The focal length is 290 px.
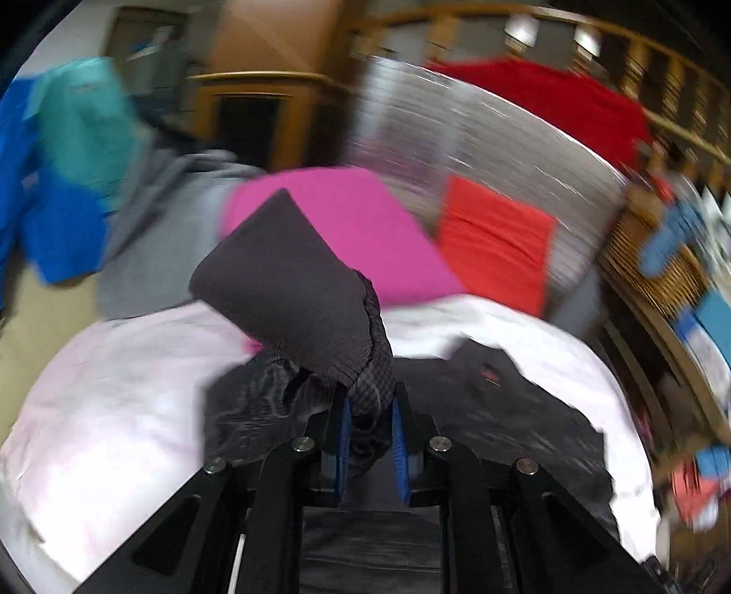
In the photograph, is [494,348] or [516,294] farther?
[516,294]

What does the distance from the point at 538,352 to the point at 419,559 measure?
0.56 meters

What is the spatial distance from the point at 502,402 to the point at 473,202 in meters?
0.65

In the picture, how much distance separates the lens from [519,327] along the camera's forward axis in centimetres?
66.3

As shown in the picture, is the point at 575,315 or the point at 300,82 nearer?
the point at 300,82

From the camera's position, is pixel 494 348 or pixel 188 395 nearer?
pixel 188 395

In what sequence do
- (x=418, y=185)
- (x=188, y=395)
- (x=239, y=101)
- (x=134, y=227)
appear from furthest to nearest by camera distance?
(x=418, y=185), (x=239, y=101), (x=134, y=227), (x=188, y=395)

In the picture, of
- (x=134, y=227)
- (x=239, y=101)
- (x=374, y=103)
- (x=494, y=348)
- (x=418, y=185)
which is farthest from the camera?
(x=418, y=185)

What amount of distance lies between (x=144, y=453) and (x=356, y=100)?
103.4 cm

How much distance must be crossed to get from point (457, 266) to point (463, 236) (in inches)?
4.25

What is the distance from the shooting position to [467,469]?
0.197 feet

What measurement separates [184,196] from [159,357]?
332 mm

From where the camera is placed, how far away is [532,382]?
50.4 cm

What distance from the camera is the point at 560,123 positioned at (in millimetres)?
665

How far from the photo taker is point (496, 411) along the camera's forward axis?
40.0 centimetres

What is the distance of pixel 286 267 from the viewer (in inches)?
4.53

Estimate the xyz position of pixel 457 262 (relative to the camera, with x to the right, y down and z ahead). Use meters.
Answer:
(0.262, -0.100, 0.784)

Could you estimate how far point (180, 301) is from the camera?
1.387 feet

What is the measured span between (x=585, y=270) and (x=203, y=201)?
4.216 feet

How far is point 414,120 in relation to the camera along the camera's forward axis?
2.616 ft

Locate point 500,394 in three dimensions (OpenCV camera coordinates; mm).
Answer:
(232, 164, 431)

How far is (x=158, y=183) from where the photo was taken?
0.42m

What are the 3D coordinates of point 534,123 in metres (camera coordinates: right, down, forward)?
(0.542, -0.576, 0.687)
